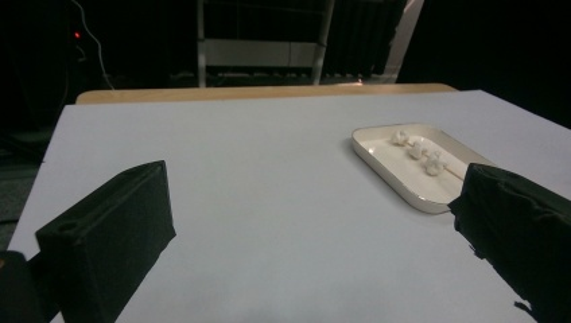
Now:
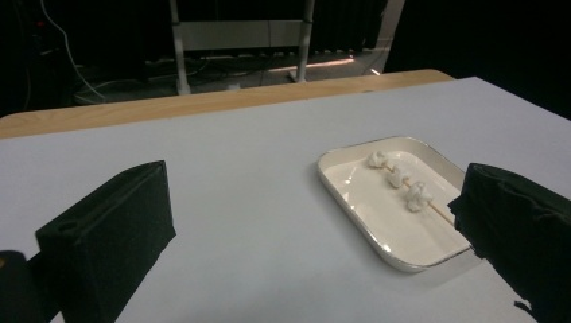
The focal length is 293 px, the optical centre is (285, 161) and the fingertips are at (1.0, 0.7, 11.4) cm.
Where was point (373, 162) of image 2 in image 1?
[396, 139]
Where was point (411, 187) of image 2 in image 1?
[429, 156]
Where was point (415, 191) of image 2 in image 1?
[433, 158]
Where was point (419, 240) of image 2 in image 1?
[437, 194]
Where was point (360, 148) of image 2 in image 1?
[385, 129]
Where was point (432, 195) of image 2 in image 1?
[448, 162]
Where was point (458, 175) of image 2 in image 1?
[468, 155]
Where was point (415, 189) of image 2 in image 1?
[433, 157]
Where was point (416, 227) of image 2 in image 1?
[435, 187]
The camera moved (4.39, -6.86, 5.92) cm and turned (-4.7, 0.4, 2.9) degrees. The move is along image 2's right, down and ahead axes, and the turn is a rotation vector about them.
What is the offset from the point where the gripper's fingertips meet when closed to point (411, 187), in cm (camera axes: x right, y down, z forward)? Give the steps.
Same point in image 1: (429, 156)
Lens distortion: small
Corrected for the turn = (429, 156) rotated by (4.7, -0.4, -2.9) degrees = (426, 125)
Disparity in y = 125 - 187 = -62 px
Pixels from centre = 125 - 161 = -36 px
Depth = (focal length · move down - pixels from centre · move ahead) / disparity = (293 · (-6.86) - (-36) · 5.92) / (-62) = (-2009.98 - (-213.12)) / (-62) = -1796.86 / (-62) = 29.0 cm
Right of the camera = (x - centre x) · depth / focal length = (411 - 285) · 29.0 / 293 = 12.5 cm
Down from the camera = (y - centre y) · depth / focal length = (187 - 161) · 29.0 / 293 = 2.6 cm
From the fingertips = (right, down, depth) - fingertips = (12.5, 2.6, 29.0) - (1.0, 0.7, 11.4) = (11.5, 1.9, 17.6) cm
Would closing now pinch that exact spot? no
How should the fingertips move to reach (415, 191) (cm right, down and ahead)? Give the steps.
Same point in image 1: (433, 158)
Lens distortion: small
Corrected for the turn = (433, 158) rotated by (4.7, -0.4, -2.9) degrees = (430, 126)
Disparity in y = 126 - 191 = -65 px
Pixels from centre = 126 - 161 = -35 px
Depth = (focal length · move down - pixels from centre · move ahead) / disparity = (293 · (-6.86) - (-35) · 5.92) / (-65) = (-2009.98 - (-207.2)) / (-65) = -1802.78 / (-65) = 27.7 cm
Right of the camera = (x - centre x) · depth / focal length = (415 - 285) · 27.7 / 293 = 12.3 cm
Down from the camera = (y - centre y) · depth / focal length = (191 - 161) · 27.7 / 293 = 2.8 cm
From the fingertips = (right, down, depth) - fingertips = (12.3, 2.8, 27.7) - (1.0, 0.7, 11.4) = (11.3, 2.1, 16.3) cm
Would closing now pinch that exact spot? no
